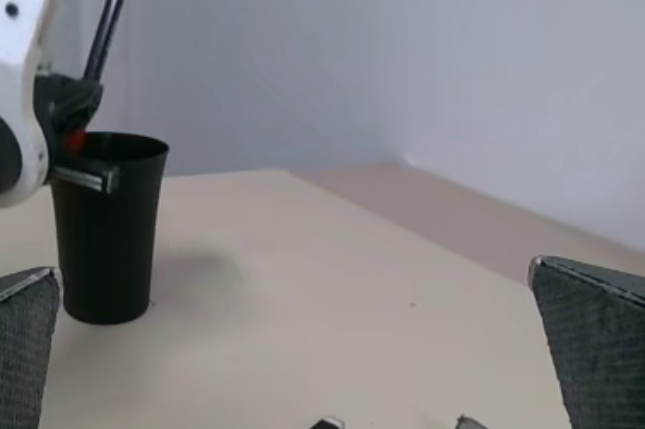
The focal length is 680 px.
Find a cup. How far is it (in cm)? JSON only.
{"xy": [106, 245], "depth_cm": 41.7}
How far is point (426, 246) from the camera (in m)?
0.62
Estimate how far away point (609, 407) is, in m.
0.08
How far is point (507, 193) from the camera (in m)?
0.77
